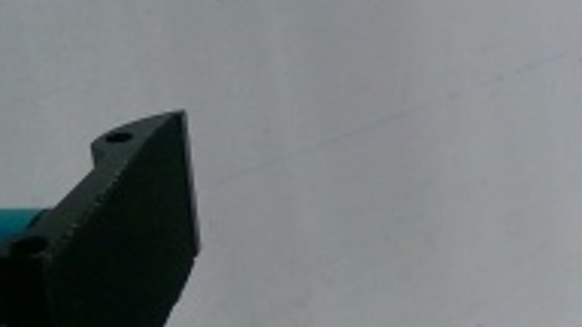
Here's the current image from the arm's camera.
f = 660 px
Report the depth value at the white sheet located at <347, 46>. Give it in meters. 0.232 m
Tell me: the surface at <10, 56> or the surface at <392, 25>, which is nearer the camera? the surface at <10, 56>
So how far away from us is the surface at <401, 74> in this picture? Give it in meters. 0.240 m
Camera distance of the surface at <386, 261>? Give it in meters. 0.255 m
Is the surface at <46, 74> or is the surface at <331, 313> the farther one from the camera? the surface at <331, 313>
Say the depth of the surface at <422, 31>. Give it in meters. 0.239 m
